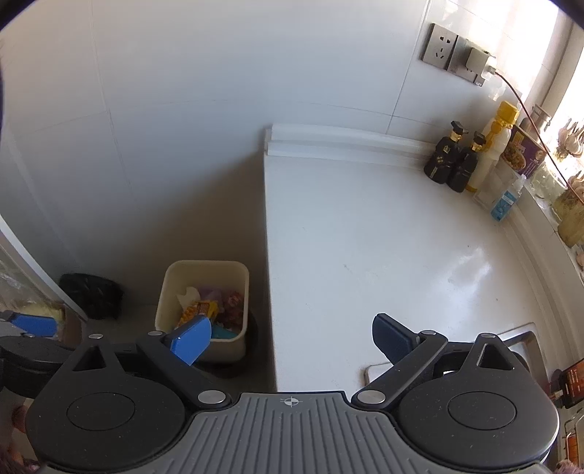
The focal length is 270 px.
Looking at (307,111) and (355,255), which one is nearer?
(355,255)

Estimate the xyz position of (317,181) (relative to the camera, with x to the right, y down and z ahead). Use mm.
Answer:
(44, -137, 492)

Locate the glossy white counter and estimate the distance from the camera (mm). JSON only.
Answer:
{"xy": [383, 237], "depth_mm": 435}

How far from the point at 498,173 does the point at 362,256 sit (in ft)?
1.519

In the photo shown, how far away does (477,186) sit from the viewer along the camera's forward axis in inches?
21.53

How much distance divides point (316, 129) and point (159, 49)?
0.345m

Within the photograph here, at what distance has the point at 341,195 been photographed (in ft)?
1.573

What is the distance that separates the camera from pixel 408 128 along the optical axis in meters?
0.519

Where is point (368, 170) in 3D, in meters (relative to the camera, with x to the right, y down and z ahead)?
(0.159, -0.181, 0.541)

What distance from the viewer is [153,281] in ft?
2.877

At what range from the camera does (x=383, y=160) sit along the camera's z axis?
1.844 ft

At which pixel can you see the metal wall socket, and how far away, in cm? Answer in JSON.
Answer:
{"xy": [440, 46], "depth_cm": 34.5}

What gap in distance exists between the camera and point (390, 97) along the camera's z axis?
45.9 centimetres

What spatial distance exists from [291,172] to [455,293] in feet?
1.199

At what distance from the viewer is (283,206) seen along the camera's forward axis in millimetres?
443

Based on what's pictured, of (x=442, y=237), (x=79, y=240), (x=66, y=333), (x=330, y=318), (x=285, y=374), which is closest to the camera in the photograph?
(x=285, y=374)

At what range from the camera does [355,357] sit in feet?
1.032

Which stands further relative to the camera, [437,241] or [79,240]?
[79,240]

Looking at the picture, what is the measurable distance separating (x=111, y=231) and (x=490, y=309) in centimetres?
93.0
